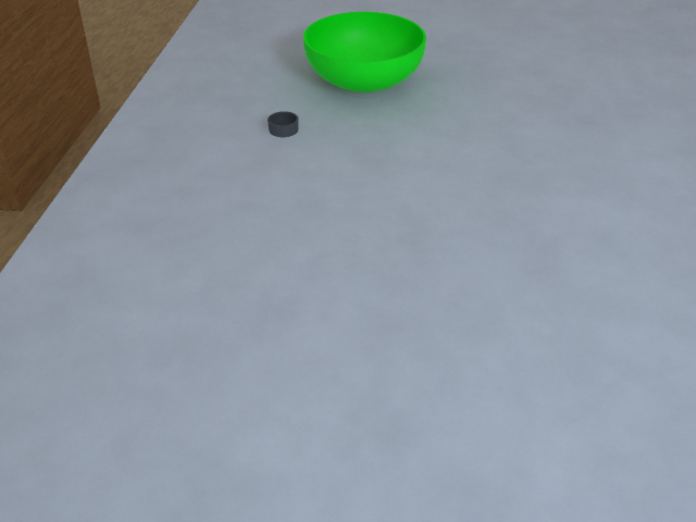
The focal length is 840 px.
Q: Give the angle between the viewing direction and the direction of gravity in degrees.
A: Approx. 51°
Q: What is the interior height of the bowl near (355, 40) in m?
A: Approx. 0.050 meters
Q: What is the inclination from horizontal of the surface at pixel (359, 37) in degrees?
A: Approx. 59°
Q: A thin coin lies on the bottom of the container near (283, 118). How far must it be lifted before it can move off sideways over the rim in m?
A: Approx. 0.009 meters
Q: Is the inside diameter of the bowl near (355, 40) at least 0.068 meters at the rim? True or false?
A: True
